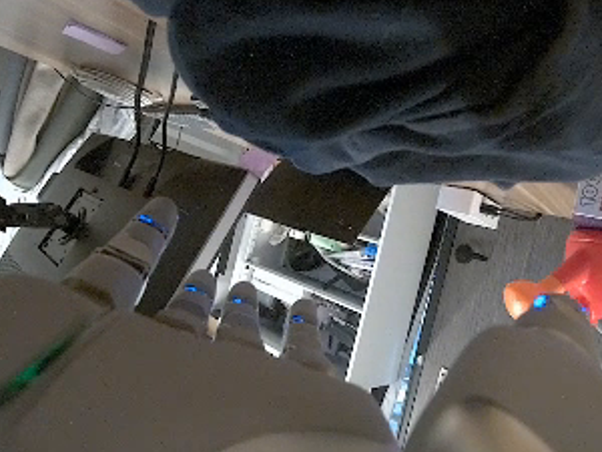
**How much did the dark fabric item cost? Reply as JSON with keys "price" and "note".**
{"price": null, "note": "can't tell the price from a photo"}

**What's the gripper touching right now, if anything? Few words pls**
Looks like a red and orange object, at the thumb tip

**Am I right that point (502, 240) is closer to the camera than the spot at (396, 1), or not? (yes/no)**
No.

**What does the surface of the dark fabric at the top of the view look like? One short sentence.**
It's plain dark navy or black cloth with soft folds and creases.

